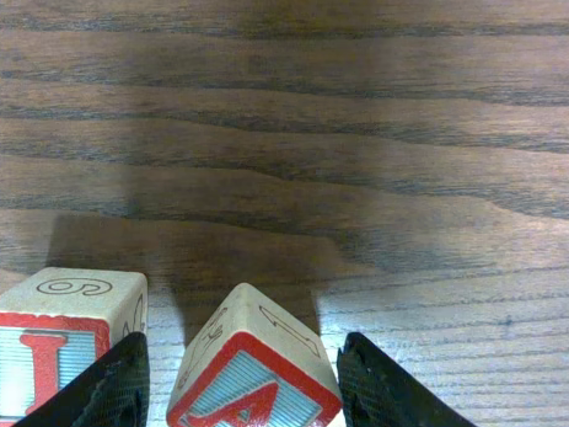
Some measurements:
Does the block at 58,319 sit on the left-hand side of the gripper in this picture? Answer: Yep.
